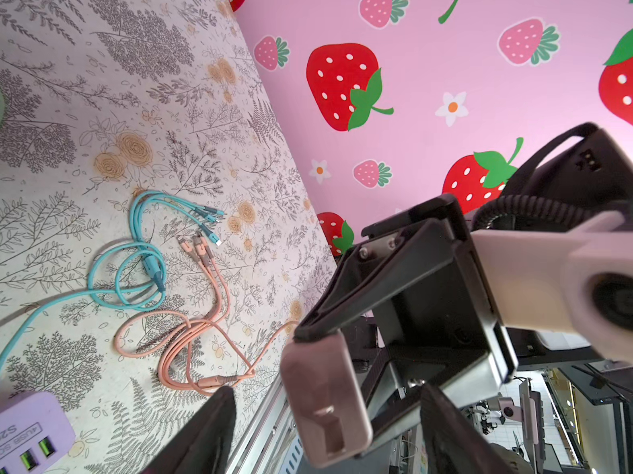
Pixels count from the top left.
is the purple power strip on the gripper's right side
Answer:
No.
Given the gripper's current pointing direction, how far ahead of the fingertips is the purple power strip?
Answer:
4.9 centimetres.
For alignment with the purple power strip, how much vertical motion in the tool frame does the gripper need?
Answer:
Down by 10.3 centimetres.
